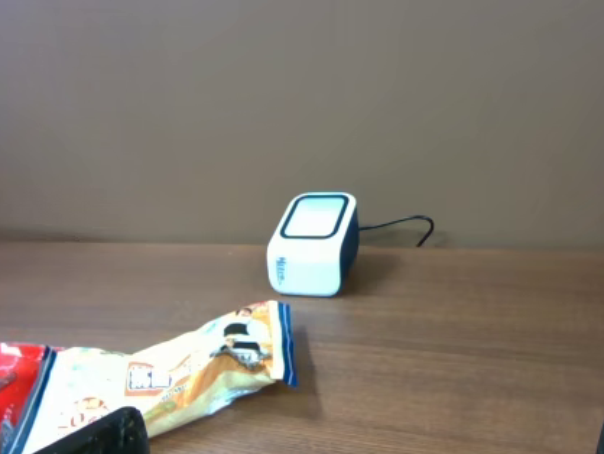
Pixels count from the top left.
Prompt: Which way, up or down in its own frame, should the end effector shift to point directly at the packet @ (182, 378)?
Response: down

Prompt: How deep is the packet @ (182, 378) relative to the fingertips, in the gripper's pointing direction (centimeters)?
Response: 21.5

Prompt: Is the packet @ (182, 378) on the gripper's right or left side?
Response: left

